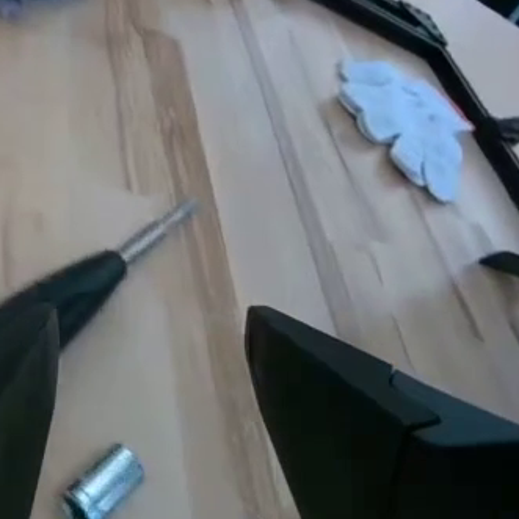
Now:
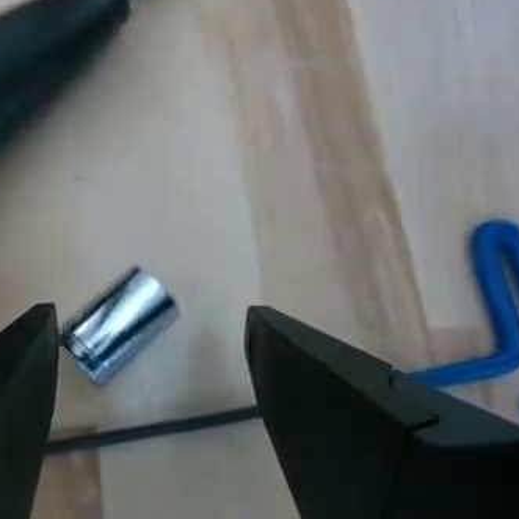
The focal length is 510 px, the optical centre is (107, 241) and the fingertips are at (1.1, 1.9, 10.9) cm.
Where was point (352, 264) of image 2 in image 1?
[237, 458]
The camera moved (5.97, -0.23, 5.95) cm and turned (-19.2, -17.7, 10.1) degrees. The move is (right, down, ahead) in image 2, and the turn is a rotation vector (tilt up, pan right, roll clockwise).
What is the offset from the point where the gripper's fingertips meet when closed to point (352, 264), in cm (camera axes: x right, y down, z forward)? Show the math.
Match in image 1: (237, 458)
Lens distortion: small
With the camera's turn undone = (237, 458) rotated by (19.2, 17.7, -10.1) degrees = (433, 250)
Disparity in x = 433 - 352 = 81 px
Pixels from centre = 433 - 107 = 326 px
Depth = (focal length · move right - pixels from centre · move ahead) / disparity = (510 · 5.97 - 326 · 5.95) / 81 = (3044.7 - 1939.7) / 81 = 1105 / 81 = 13.6 cm
Right of the camera = (x - centre x) · depth / focal length = (352 - 107) · 13.6 / 510 = 6.5 cm
Down from the camera = (y - centre y) · depth / focal length = (264 - 241) · 13.6 / 510 = 0.6 cm
From the fingertips = (right, down, depth) - fingertips = (6.5, 0.6, 13.6) - (1.1, 1.9, 10.9) = (5.4, -1.3, 2.7) cm
Would closing now pinch that exact spot? no
